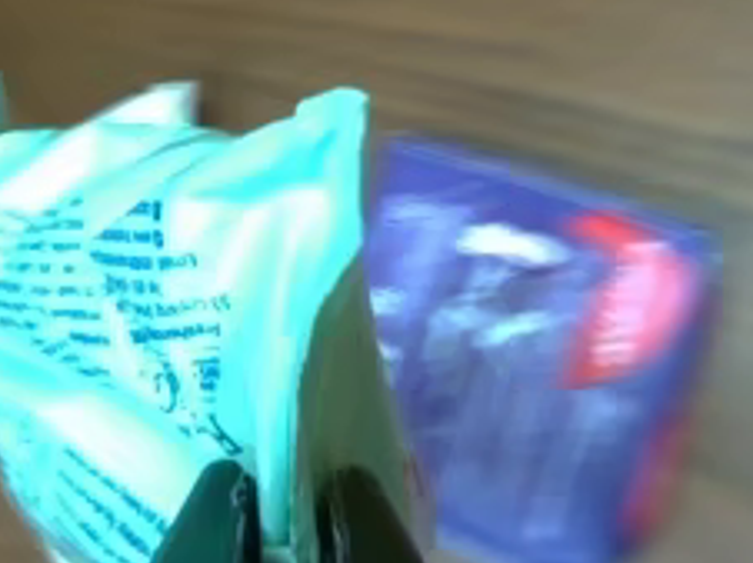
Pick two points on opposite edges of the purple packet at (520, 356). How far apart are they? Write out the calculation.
True size ≈ 12.5 cm
Edge pixels: (477, 556), (559, 182)
Apparent size = √((559 - 477)² + (556 - 182)²) = 383 px
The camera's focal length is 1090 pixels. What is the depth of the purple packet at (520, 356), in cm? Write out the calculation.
Distance = focal length · true size / apparent size = 1090 · 12.5 / 383 = 35.6 cm
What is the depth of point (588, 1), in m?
0.439
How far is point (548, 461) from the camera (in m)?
0.343
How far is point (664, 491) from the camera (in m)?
0.380
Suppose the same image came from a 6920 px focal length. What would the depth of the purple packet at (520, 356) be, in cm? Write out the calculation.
Distance = focal length · true size / apparent size = 6920 · 12.5 / 383 = 225.8 cm
